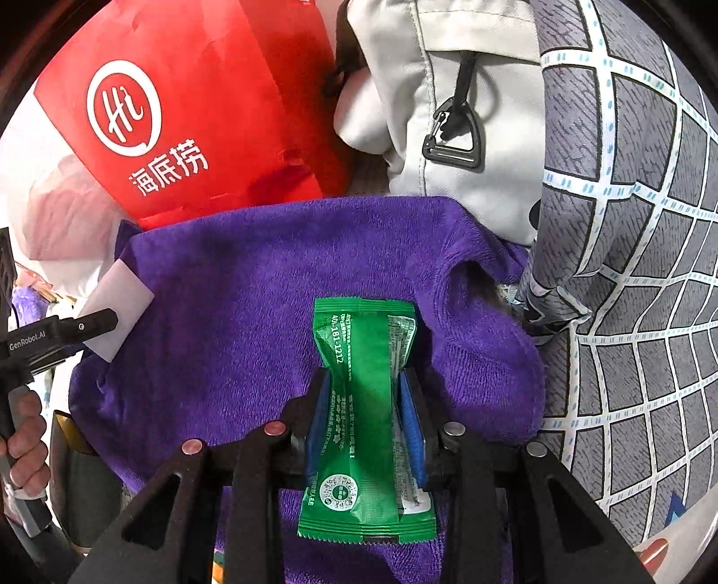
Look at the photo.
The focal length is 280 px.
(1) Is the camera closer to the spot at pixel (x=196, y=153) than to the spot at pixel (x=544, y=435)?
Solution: Nope.
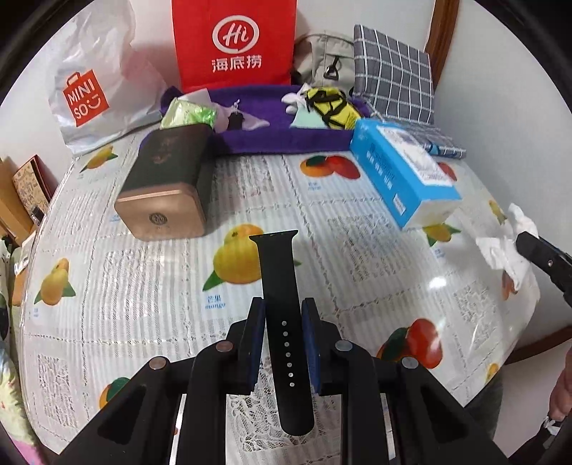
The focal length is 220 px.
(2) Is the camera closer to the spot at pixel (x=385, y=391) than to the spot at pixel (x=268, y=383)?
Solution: Yep.
